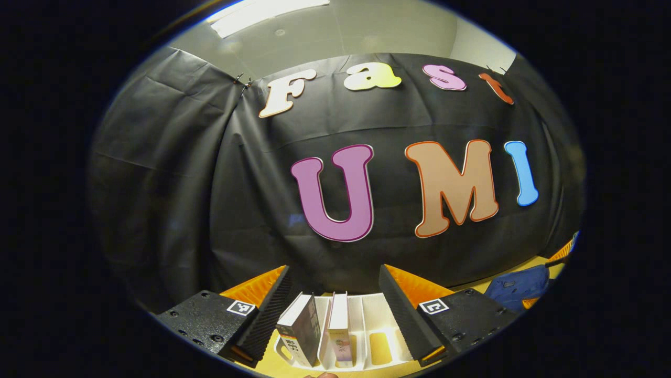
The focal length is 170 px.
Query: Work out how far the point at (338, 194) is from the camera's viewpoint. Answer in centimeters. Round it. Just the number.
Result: 53
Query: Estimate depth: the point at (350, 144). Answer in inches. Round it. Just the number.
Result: 21
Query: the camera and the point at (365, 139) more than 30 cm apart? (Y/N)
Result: Y
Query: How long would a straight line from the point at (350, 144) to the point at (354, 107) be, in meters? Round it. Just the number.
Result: 0.20
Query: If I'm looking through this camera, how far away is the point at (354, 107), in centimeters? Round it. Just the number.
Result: 57
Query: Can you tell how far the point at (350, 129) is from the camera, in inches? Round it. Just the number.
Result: 22
